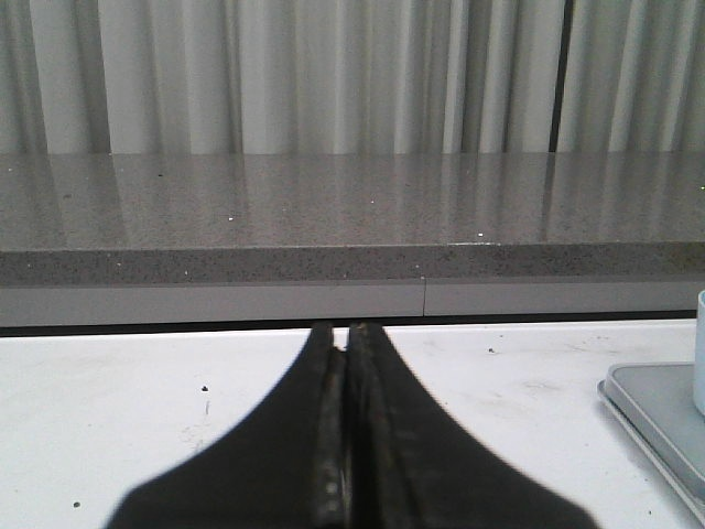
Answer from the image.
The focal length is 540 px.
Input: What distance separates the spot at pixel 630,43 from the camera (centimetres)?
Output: 104.9 cm
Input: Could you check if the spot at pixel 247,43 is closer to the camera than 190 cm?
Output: Yes
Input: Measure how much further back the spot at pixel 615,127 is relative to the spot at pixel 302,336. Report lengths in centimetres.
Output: 52.1 cm
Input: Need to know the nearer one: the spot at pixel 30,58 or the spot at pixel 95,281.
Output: The spot at pixel 95,281
